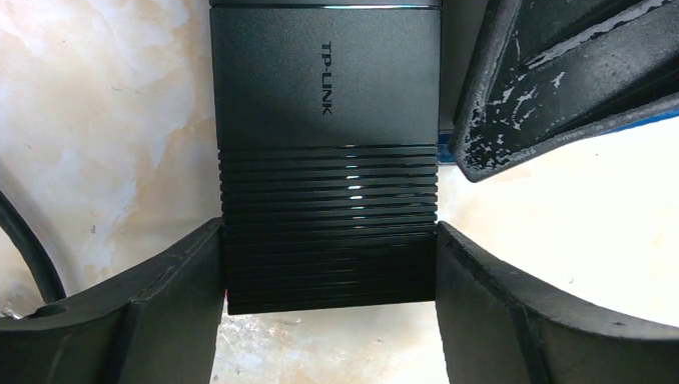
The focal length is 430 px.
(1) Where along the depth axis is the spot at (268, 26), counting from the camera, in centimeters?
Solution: 12 centimeters.
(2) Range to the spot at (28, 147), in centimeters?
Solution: 14 centimeters.
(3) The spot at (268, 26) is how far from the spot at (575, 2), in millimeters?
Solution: 76 millimeters.
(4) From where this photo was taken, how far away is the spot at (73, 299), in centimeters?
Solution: 8 centimeters.
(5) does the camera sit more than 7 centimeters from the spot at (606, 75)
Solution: Yes.
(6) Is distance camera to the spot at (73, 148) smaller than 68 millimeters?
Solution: No.
